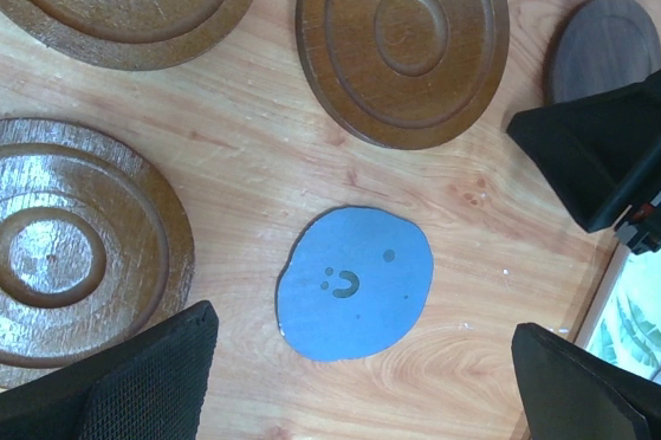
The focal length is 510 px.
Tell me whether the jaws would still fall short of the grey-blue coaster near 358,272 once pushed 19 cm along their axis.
No.
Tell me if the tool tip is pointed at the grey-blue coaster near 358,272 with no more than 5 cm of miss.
No.
